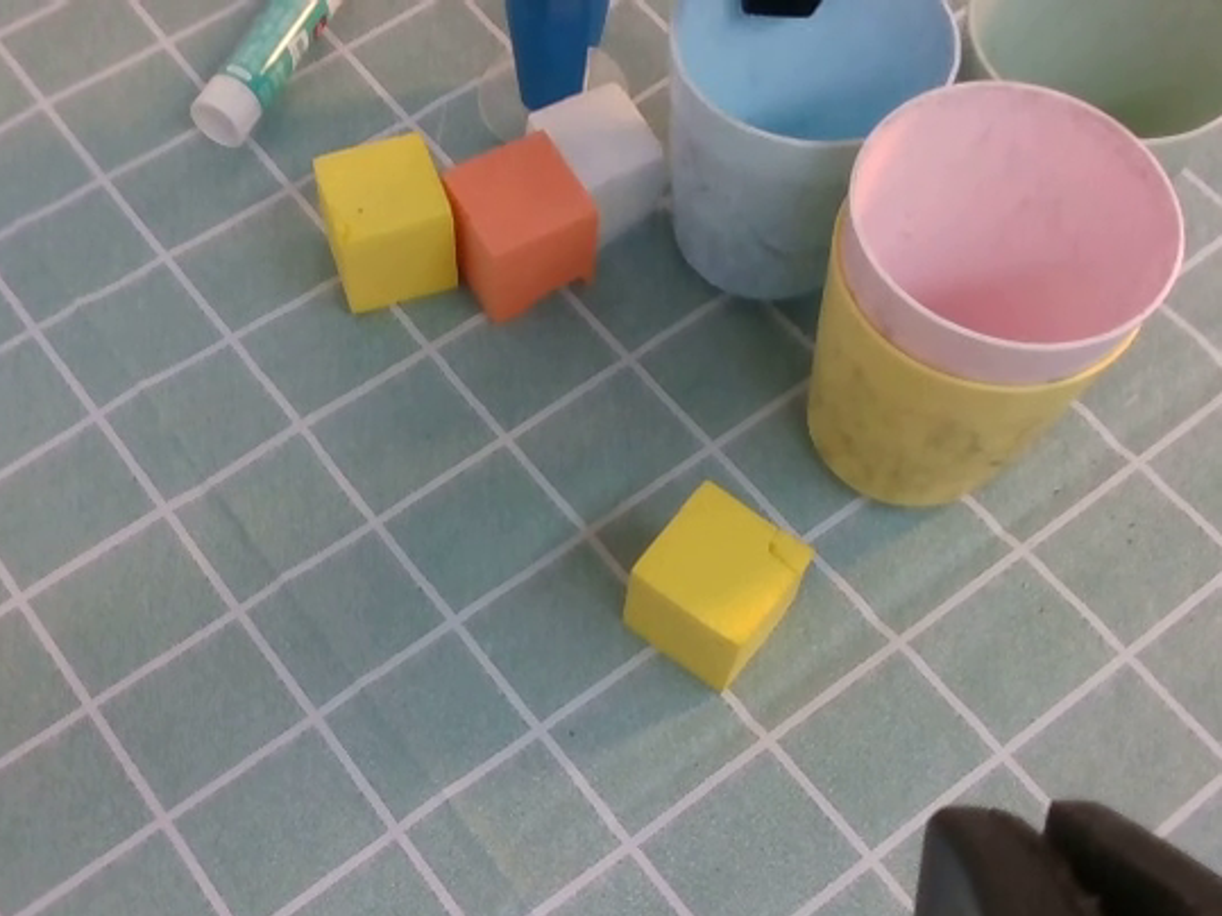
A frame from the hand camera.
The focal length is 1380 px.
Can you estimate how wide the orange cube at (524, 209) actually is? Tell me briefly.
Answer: The orange cube at (524, 209): about 4.2 cm.
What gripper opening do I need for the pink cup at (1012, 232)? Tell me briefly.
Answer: I'd estimate 7.6 cm.
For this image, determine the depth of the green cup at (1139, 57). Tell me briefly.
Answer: Depth: 42.2 cm.
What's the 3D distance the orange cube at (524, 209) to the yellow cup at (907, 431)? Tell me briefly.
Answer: About 13.2 cm.
